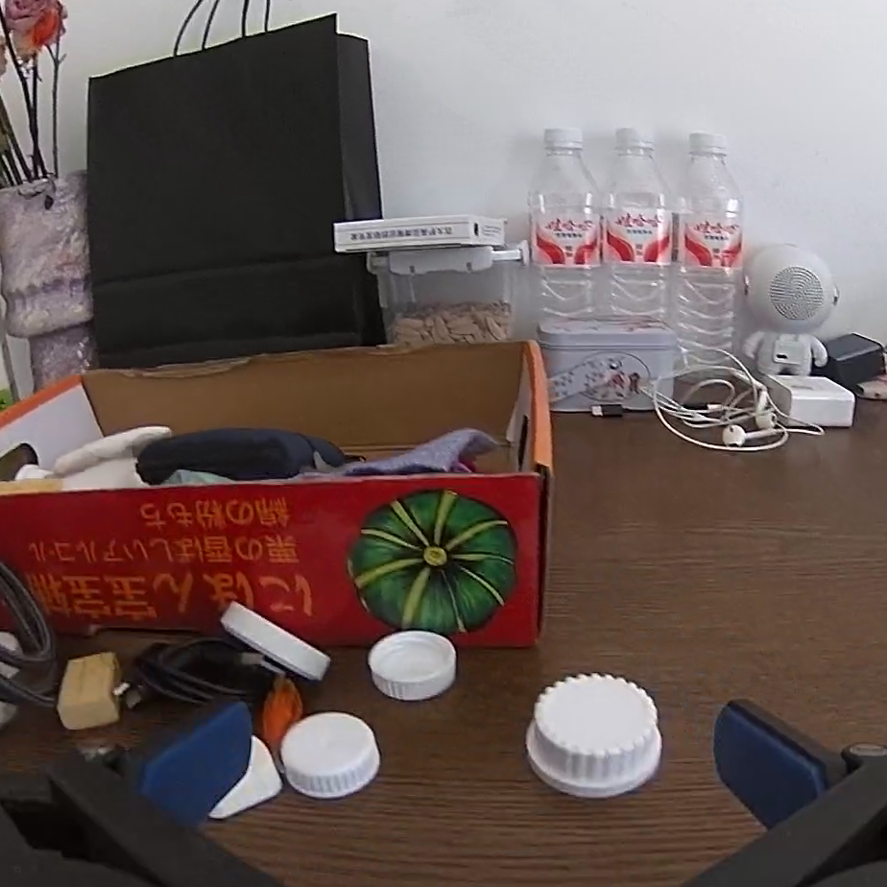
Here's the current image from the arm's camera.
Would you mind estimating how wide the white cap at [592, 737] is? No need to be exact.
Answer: Roughly 4 cm.
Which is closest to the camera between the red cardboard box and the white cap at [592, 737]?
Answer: The closer one is the white cap.
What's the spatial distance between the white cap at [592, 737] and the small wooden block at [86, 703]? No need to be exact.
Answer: ~17 cm
